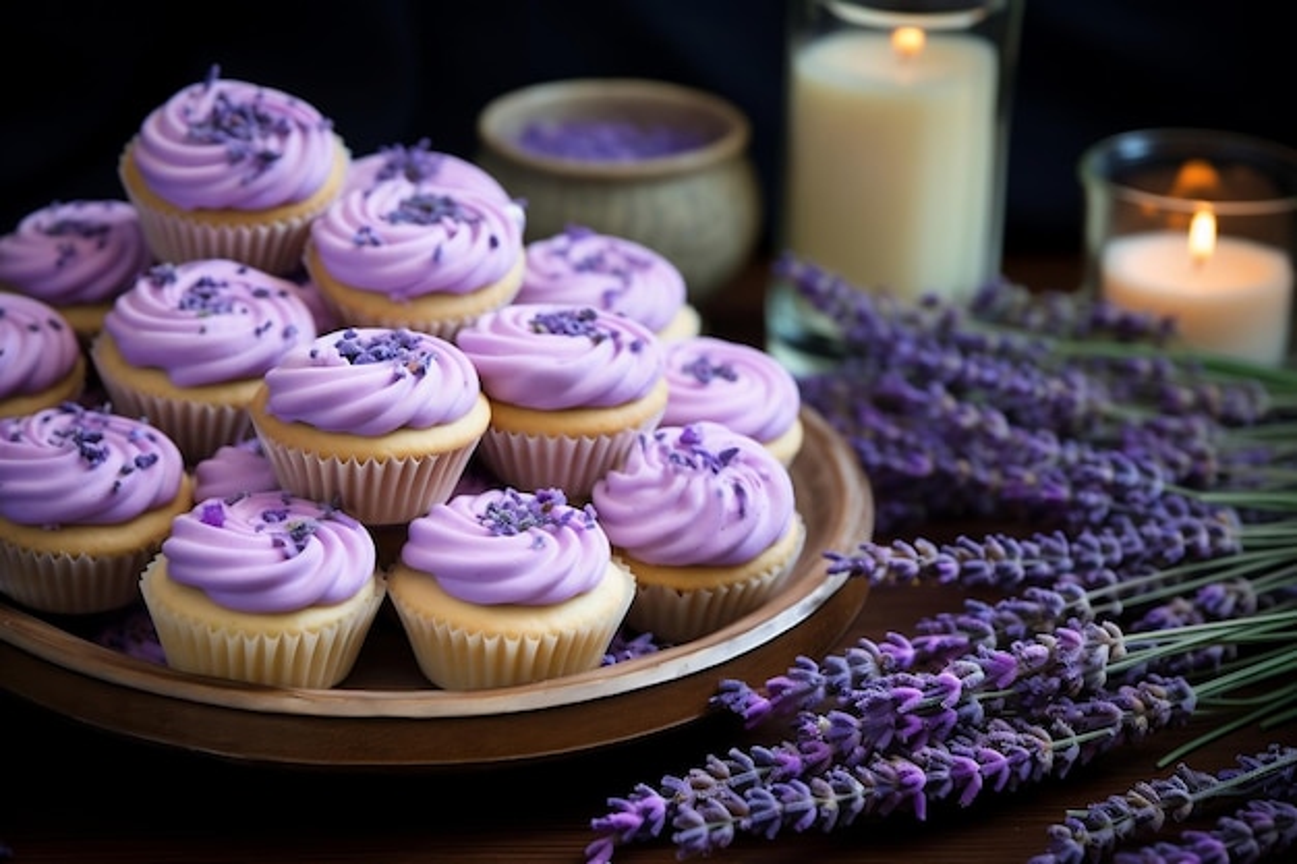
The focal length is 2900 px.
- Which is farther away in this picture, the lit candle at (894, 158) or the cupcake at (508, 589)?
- the lit candle
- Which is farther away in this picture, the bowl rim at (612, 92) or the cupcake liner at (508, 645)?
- the bowl rim
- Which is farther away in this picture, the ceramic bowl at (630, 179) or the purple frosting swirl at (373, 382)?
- the ceramic bowl
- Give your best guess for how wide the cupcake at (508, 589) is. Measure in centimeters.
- 6.8 centimeters
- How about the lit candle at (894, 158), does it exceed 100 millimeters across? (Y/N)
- N
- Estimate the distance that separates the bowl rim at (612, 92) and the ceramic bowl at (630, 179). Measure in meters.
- 0.086 meters
